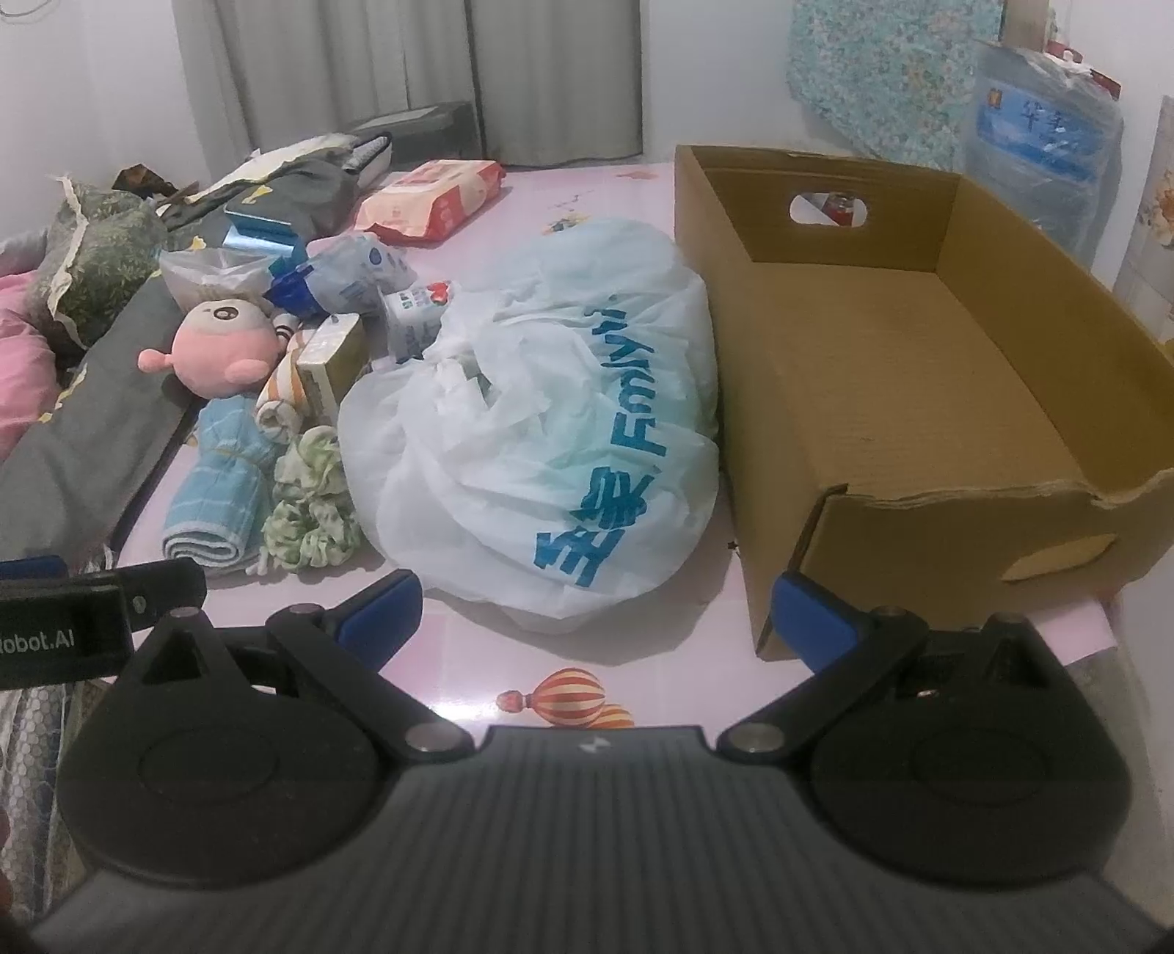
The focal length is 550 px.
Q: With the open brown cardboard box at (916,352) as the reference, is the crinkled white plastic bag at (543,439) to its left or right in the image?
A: left
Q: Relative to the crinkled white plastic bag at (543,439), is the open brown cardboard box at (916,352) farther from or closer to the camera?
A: farther
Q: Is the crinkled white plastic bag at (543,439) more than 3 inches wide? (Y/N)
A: Y
